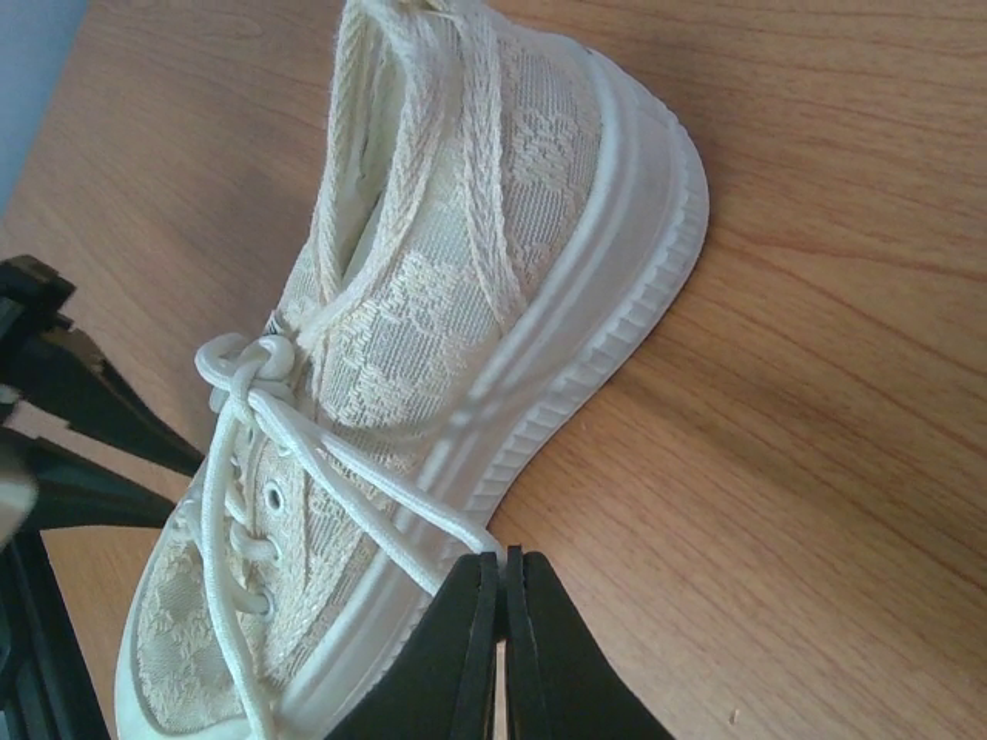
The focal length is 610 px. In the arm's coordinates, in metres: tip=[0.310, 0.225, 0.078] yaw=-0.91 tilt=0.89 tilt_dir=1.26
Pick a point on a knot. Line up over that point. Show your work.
Knot: pixel (247, 363)
Where the gripper would land: (659, 564)
Gap right in the image: about -0.064 m
Gap up in the image: about 0.043 m
Image right, in the arm's axes = (cos(yaw), sin(yaw)) = (cos(-0.91), sin(-0.91)) = (0.614, -0.790)
Image up, in the arm's axes = (-sin(yaw), cos(yaw)) = (0.790, 0.614)
Move = gap right * image right + gap up * image up = -0.064 * (0.614, -0.790) + 0.043 * (0.790, 0.614) = (-0.005, 0.077) m
Target = tip + move = (0.310, 0.225) + (-0.005, 0.077) = (0.305, 0.302) m
Length of the move = sqrt((-0.005)^2 + 0.077^2) = 0.077 m
Lined up before moving (within 0.02 m)? 0.077 >= 0.02, so no
